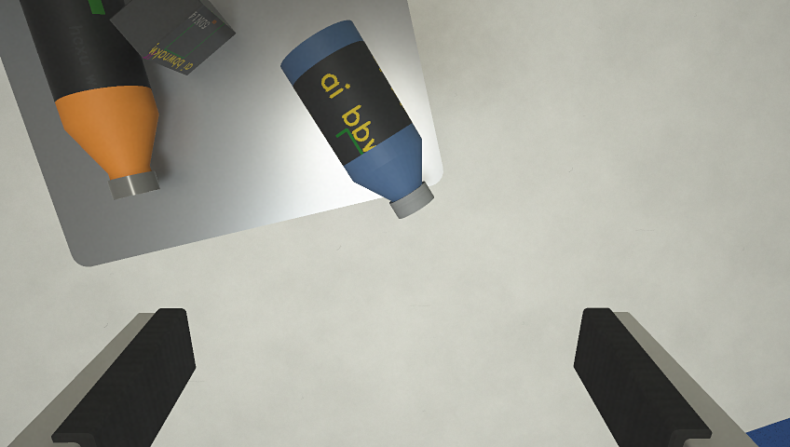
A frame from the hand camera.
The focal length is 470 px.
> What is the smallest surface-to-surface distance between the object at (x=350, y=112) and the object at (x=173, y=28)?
4.6 cm.
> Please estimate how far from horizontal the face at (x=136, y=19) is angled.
0 degrees.
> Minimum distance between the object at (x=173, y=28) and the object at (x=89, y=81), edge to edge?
0.7 cm.
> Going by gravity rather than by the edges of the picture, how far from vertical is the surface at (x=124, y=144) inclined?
51 degrees.
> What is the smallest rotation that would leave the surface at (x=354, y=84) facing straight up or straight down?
14 degrees.
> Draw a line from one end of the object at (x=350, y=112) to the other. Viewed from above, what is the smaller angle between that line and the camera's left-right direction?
58 degrees.
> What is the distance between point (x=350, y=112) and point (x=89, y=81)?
15.9 cm.
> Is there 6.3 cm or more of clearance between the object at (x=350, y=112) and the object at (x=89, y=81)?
Yes.
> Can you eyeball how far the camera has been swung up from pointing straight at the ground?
10 degrees.
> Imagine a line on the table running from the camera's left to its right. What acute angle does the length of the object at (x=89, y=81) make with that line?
77 degrees.
